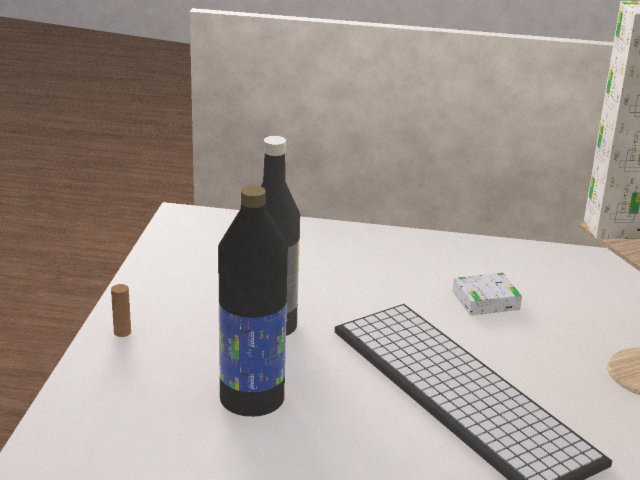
From where this photo was taken, how far away is the keyboard seen at column 471, row 398? I need it in m. Answer in JSON.
Answer: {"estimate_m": 1.47}
Ranking the surface at column 319, row 233 and the bottle seen at column 252, row 309 by distance from the camera, which comes out farther? Answer in JSON.
Answer: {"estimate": "surface at column 319, row 233"}
what is distance of the box seen at column 486, row 294 to the camera
I need it in m. Answer in JSON.
Answer: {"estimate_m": 1.70}
